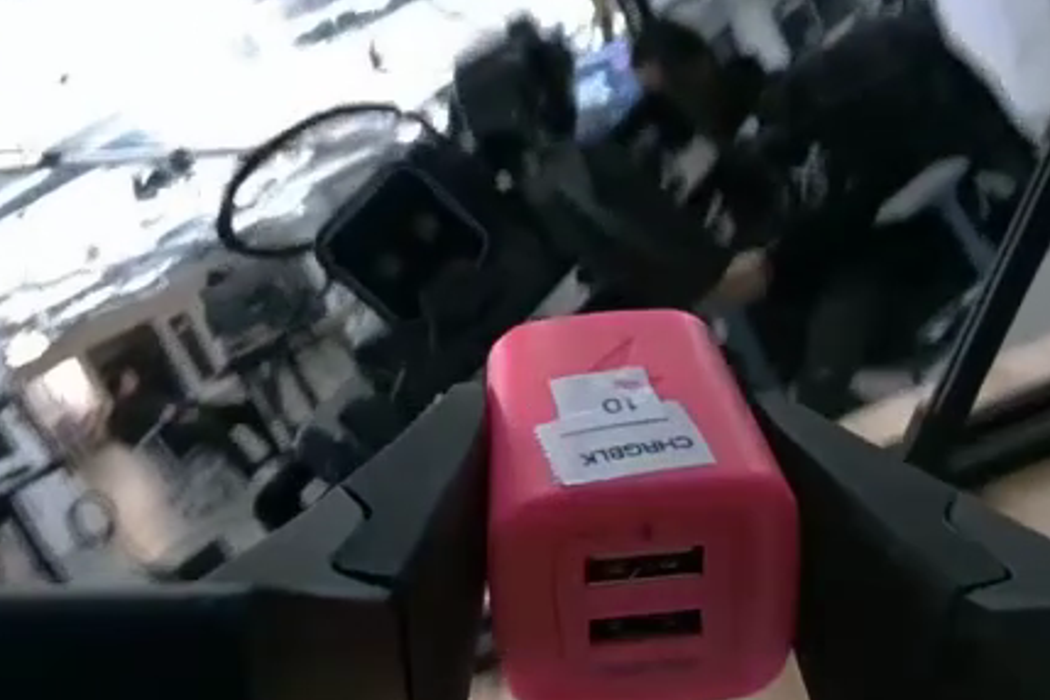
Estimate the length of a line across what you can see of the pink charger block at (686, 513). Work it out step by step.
True size ≈ 3.1 cm
Opposite edges: (488, 513), (796, 513)
Size in the image = 796 − 488 = 308 px
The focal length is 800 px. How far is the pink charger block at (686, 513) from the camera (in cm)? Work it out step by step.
Distance = focal length × true size ÷ size in the image = 800 × 3.1 ÷ 308 = 8.1 cm
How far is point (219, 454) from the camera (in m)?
4.830
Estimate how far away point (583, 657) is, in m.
0.082
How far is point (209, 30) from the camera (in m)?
4.484
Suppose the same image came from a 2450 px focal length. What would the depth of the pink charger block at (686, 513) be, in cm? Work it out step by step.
Distance = focal length × true size ÷ size in the image = 2450 × 3.1 ÷ 308 = 24.7 cm
